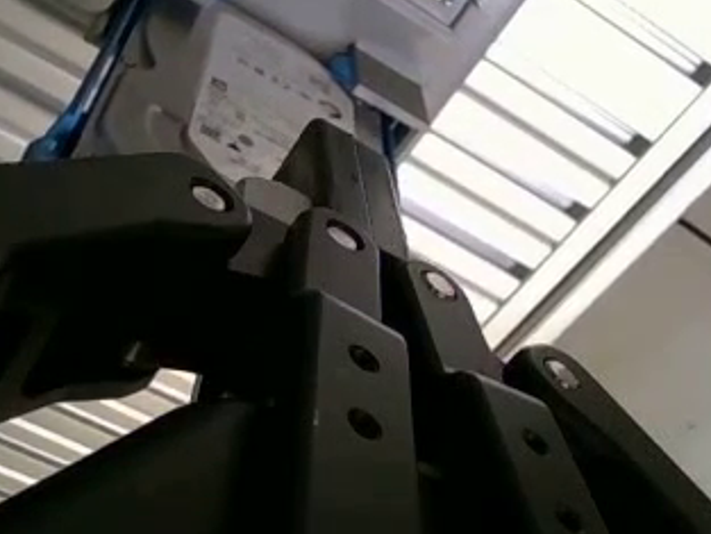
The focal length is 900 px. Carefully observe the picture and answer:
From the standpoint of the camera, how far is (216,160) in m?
0.252

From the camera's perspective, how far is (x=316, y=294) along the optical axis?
0.328ft

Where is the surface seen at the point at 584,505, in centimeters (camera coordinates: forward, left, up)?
(8.8, -2.2, -2.3)

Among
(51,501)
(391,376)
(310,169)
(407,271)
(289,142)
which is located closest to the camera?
(51,501)

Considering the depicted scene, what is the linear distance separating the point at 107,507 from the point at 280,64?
0.269 meters

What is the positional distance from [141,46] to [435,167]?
0.159m

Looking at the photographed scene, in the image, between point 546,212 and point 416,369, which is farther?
point 546,212

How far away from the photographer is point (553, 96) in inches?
14.92

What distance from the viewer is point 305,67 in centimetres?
33.4

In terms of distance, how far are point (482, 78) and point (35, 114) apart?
18.9 centimetres

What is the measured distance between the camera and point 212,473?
0.079 meters

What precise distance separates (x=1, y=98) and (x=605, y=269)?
11.11 inches

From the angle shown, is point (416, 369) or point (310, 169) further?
point (310, 169)

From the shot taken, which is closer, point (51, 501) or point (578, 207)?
point (51, 501)

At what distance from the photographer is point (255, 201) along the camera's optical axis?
0.417ft

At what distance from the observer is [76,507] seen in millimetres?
68

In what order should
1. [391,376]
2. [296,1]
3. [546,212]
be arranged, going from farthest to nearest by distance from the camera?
[546,212], [296,1], [391,376]

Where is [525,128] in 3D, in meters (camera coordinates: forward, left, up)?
(0.385, -0.072, 0.059)

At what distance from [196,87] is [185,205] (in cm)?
18.0

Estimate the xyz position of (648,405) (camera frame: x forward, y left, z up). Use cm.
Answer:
(159.4, -50.1, -23.6)

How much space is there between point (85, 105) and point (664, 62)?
0.245m

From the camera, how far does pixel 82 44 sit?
0.354 metres

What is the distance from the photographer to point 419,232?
16.33 inches
